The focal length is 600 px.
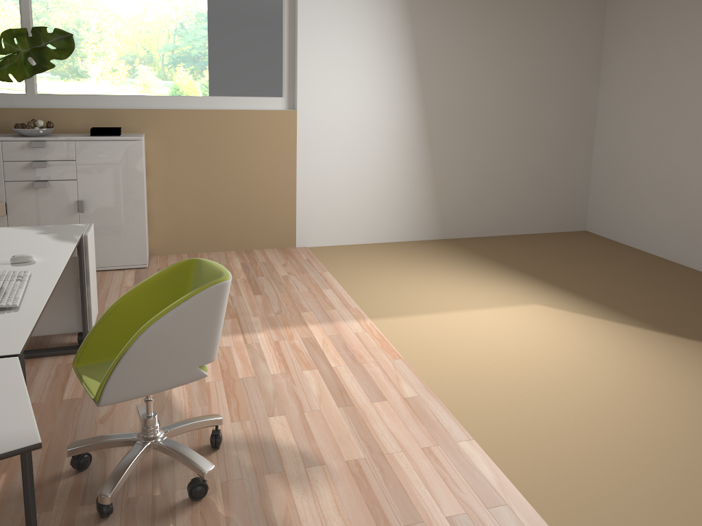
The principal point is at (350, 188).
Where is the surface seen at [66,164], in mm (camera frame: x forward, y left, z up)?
(4702, 2220, 191)

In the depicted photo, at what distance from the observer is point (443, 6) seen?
579 centimetres

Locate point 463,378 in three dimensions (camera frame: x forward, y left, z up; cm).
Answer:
(326, -60, -103)

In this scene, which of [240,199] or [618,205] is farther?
[618,205]

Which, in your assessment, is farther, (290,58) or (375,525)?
(290,58)

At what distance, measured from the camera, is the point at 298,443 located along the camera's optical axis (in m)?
2.63

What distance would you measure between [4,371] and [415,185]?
459 cm

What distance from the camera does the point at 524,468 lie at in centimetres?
250

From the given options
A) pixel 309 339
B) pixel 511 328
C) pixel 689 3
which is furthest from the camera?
pixel 689 3

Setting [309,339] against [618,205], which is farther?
[618,205]

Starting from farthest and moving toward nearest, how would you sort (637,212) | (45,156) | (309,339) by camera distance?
(637,212), (45,156), (309,339)

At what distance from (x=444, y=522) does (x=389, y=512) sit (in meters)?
0.20

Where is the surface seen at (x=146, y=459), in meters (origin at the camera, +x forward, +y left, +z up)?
(2.50, 0.85, -1.12)

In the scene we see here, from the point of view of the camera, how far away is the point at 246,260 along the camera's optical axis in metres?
5.31

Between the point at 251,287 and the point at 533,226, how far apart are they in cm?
334

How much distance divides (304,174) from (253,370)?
8.66 ft

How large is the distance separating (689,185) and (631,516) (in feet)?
12.9

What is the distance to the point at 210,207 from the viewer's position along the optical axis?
215 inches

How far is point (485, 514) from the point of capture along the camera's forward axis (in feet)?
7.28

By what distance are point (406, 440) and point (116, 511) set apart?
1202 mm

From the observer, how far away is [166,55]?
17.2ft

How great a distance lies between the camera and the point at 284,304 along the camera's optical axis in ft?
14.0

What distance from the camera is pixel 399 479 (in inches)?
94.9
